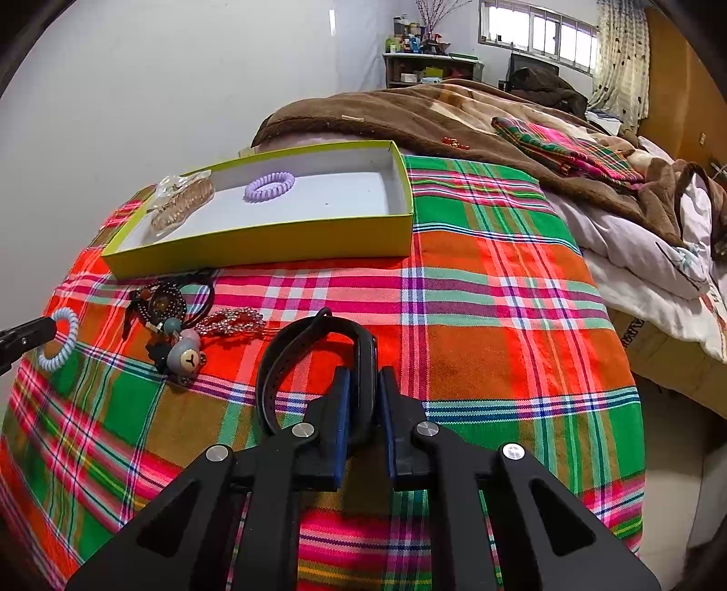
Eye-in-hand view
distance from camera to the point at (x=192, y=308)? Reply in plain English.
It's about 16.7 centimetres away.
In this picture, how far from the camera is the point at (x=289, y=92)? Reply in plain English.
The camera is 105.6 centimetres from the point at (x=289, y=92).
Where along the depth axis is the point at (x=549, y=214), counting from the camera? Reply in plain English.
I'd say 21.8 centimetres.
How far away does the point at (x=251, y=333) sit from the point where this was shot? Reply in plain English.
14.9 centimetres, roughly.
